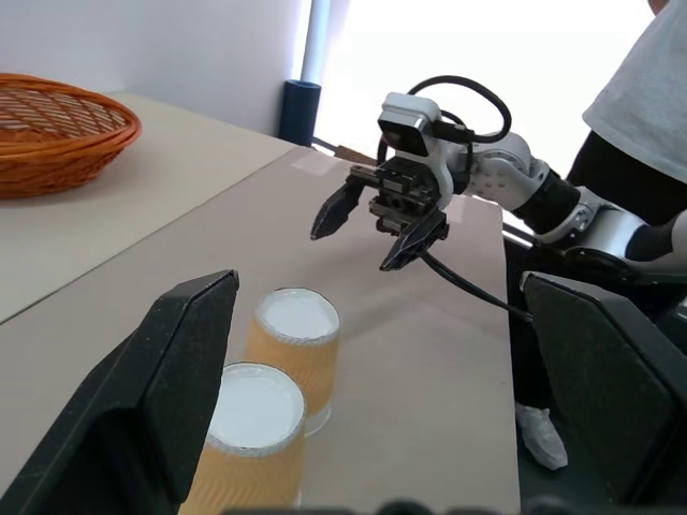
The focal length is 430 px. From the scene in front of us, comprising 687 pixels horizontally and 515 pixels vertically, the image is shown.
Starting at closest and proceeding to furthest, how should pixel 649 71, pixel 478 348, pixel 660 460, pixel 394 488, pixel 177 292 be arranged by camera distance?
pixel 660 460 < pixel 177 292 < pixel 394 488 < pixel 478 348 < pixel 649 71

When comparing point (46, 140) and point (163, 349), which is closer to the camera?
point (163, 349)

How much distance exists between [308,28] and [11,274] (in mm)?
1320

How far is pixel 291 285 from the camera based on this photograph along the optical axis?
1.345ft

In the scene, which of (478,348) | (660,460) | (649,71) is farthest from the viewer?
(649,71)

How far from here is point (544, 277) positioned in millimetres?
97

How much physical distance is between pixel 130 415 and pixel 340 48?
1499mm

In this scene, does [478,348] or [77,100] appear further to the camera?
[77,100]

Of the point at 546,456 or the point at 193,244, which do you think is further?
the point at 546,456

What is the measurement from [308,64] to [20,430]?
1.430 metres

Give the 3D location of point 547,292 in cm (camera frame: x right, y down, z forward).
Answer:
(4.5, 0.7, 9.2)

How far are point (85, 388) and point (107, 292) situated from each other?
0.340 meters

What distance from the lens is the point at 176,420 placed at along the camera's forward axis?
0.066 metres

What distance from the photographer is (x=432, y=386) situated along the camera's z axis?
0.339 m

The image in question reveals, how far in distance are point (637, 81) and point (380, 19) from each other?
784 mm

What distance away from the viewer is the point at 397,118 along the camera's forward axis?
0.327 m

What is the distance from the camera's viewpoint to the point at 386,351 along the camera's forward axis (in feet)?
1.189

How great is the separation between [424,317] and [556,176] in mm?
191

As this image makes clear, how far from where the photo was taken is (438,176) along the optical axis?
363 millimetres

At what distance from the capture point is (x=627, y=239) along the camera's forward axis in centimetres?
39.1

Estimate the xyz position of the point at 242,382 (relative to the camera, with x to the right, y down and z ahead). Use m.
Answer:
(-0.050, 0.060, 0.203)

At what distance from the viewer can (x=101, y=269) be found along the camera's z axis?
1.249 feet

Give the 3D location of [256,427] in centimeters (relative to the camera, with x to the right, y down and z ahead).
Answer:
(-3.9, 7.5, 18.6)
